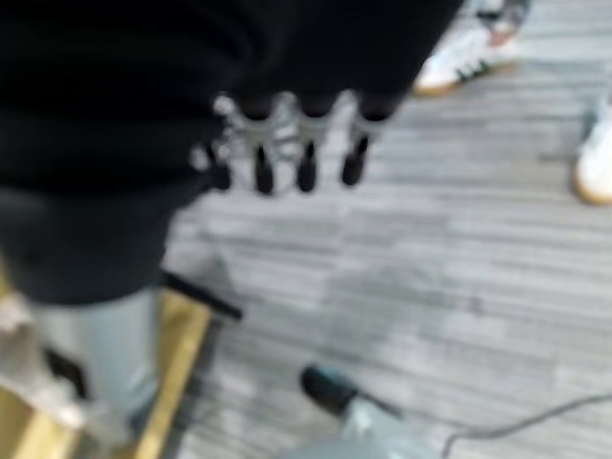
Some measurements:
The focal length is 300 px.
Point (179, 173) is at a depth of 0.086 m.
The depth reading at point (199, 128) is 0.079 m.
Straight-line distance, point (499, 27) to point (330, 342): 0.832 m.
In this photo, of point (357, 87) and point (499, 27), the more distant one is point (499, 27).
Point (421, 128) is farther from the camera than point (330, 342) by 0.155 m.
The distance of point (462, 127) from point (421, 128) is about 0.094 m.
